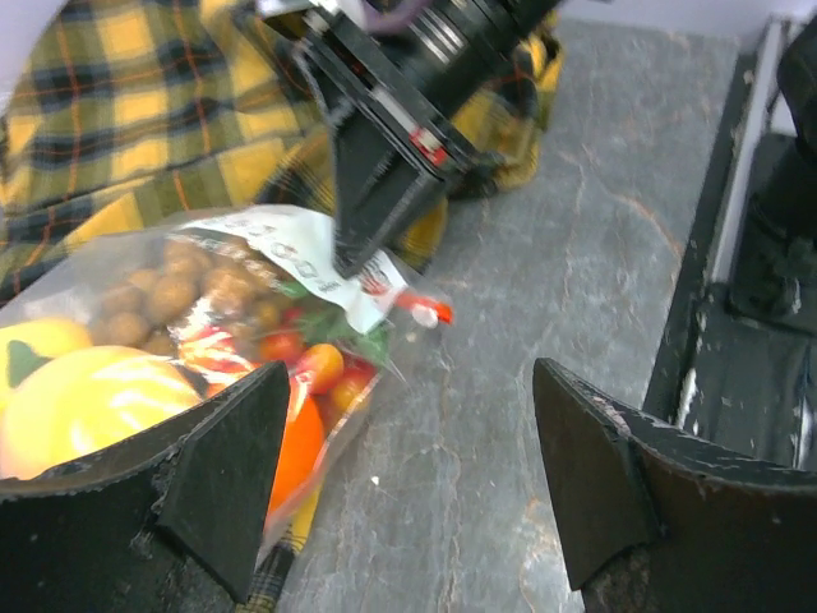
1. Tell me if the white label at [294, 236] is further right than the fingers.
no
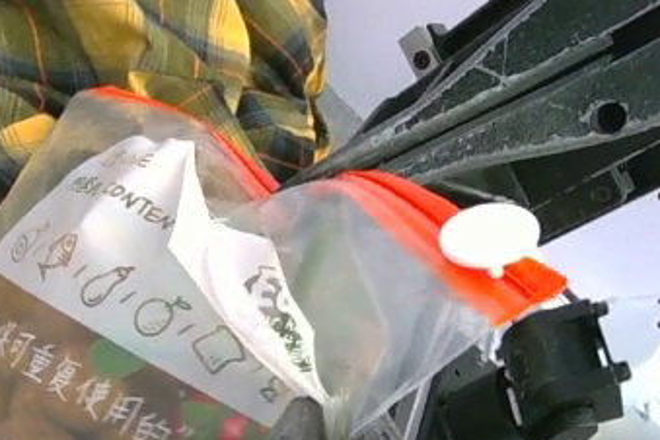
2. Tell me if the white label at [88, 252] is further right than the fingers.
no
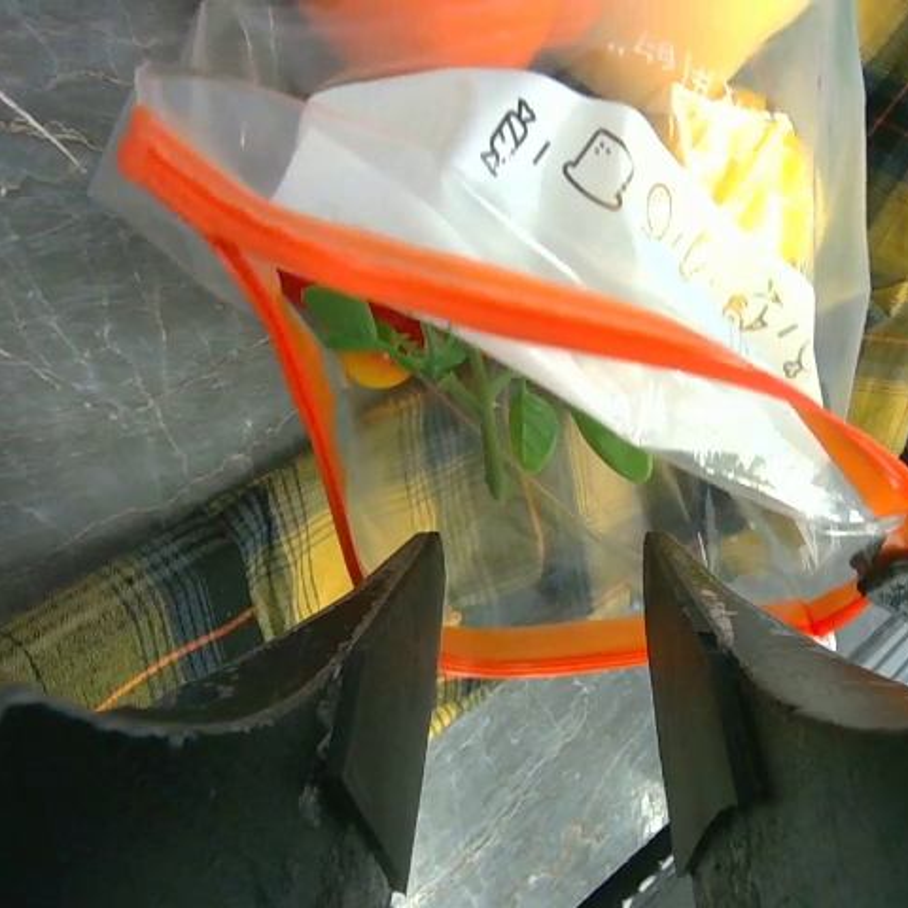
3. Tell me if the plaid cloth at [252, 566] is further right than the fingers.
no
